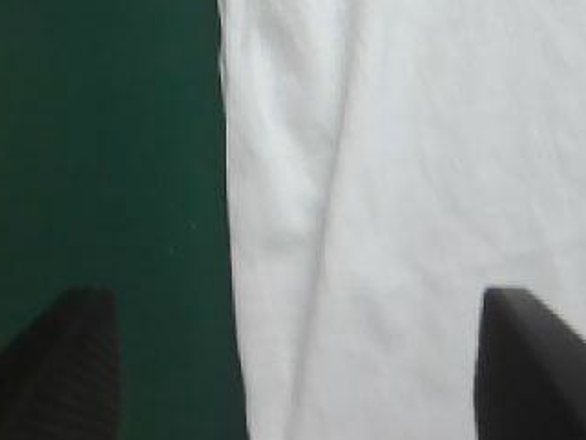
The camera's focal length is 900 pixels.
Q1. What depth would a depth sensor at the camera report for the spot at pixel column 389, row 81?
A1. Somewhere near 14.4 inches.

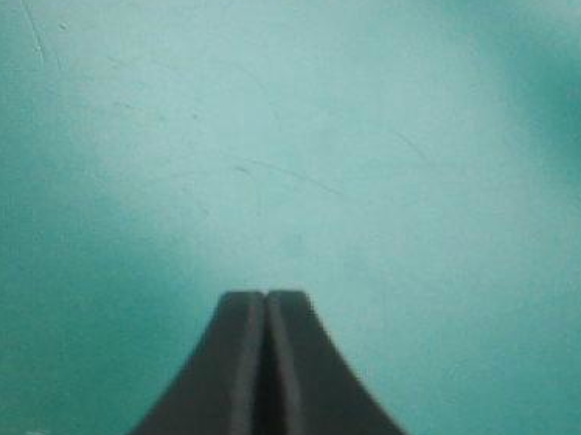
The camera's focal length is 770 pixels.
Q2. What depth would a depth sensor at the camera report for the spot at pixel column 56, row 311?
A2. Somewhere near 12.6 inches.

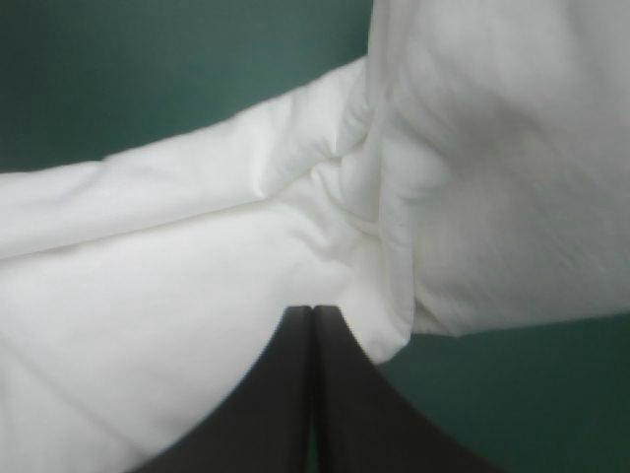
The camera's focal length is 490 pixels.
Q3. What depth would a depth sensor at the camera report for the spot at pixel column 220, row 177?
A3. Somewhere near 8.8 inches.

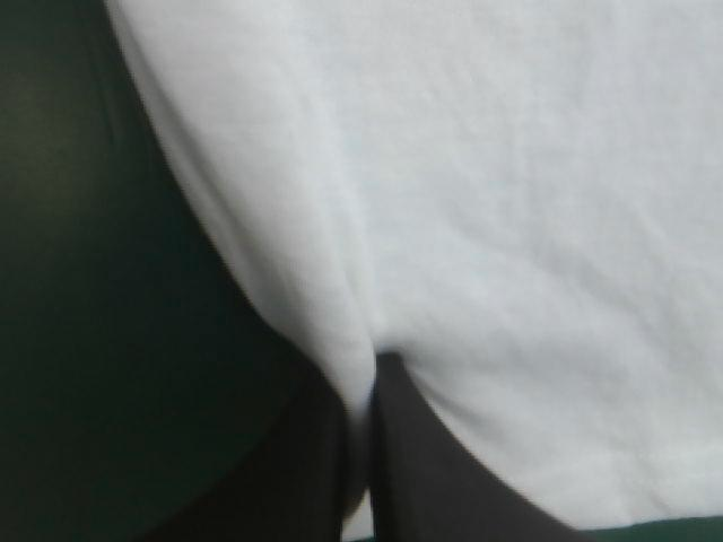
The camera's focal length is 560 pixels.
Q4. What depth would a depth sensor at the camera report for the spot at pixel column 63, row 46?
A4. Somewhere near 3.7 inches.

